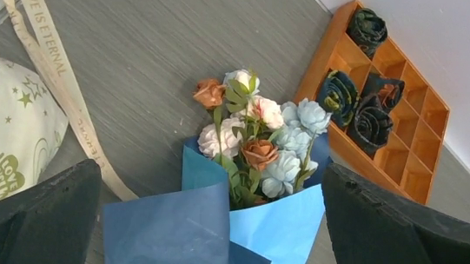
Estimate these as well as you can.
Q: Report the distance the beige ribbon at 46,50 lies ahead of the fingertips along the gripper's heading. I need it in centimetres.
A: 26.8
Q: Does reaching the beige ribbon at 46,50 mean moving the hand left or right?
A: left
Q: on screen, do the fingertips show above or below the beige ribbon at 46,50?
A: below
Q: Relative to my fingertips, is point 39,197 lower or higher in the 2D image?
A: lower
